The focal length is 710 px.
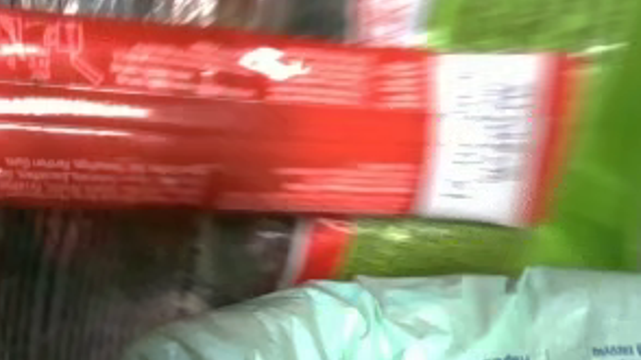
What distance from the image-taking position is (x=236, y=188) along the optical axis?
0.12 metres

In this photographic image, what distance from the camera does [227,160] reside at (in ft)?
0.38

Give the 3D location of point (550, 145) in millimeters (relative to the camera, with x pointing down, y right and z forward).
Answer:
(-6, 42, 132)

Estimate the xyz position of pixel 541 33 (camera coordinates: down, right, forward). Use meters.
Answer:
(-0.027, 0.041, 0.135)

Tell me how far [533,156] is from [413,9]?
0.03 metres

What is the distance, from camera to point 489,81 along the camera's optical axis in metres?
0.13

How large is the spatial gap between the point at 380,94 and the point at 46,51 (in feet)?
0.18

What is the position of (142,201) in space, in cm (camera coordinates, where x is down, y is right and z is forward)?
(0.4, -2.9, 11.3)

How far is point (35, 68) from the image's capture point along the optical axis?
105 mm

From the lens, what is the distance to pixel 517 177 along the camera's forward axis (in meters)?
0.13

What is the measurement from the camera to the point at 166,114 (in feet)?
0.37

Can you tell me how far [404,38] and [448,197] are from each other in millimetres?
30

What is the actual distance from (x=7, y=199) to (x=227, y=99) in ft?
0.12

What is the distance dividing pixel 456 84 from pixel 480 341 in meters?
0.04

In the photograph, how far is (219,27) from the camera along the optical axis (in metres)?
0.12

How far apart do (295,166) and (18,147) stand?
0.04 m

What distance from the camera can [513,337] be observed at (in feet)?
0.39

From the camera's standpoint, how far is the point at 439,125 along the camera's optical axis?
12.6 centimetres
